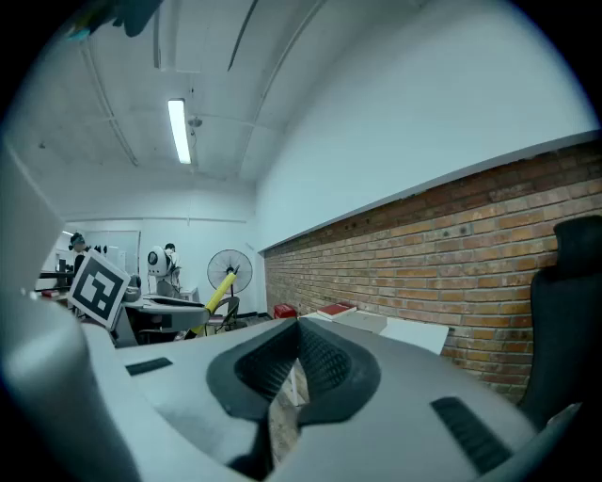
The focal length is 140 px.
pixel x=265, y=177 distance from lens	2.46 metres
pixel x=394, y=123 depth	0.54 metres
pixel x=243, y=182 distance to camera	2.97 metres
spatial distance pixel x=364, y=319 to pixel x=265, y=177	2.63 metres
